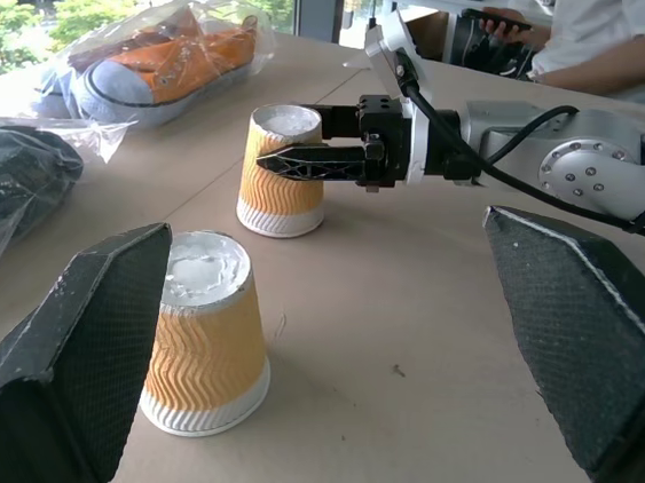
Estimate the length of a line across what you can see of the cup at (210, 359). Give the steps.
Actual size ≈ 10.0 cm
Opposite edges: (195, 436), (235, 241)
Apparent size = √((235 − 195)² + (436 − 241)²) = 199 px
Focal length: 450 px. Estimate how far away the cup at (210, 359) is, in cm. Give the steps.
Distance from the camera = focal length × actual size ÷ apparent size = 450 × 10.0 ÷ 199 = 22.6 cm
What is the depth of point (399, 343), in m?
0.275
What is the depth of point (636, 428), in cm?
6.1
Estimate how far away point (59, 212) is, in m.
0.364
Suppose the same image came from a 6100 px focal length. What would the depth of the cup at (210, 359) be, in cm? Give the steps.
Distance from the camera = focal length × actual size ÷ apparent size = 6100 × 10.0 ÷ 199 = 306.5 cm
